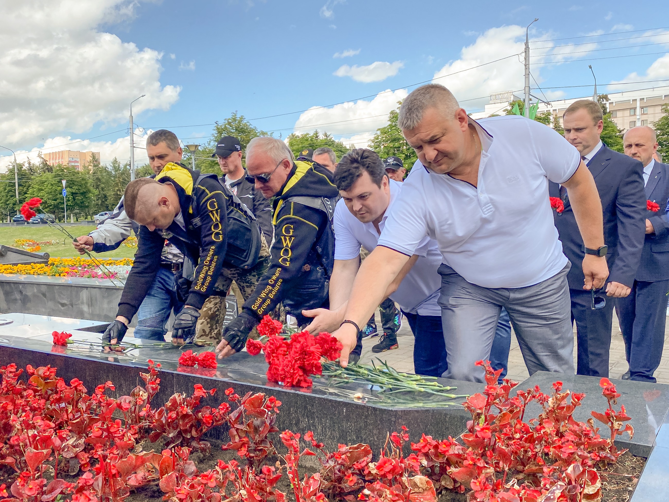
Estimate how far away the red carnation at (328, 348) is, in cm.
224.0
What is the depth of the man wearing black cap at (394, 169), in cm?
711.7
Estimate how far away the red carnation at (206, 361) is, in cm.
275.6
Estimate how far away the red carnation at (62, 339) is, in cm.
342.8
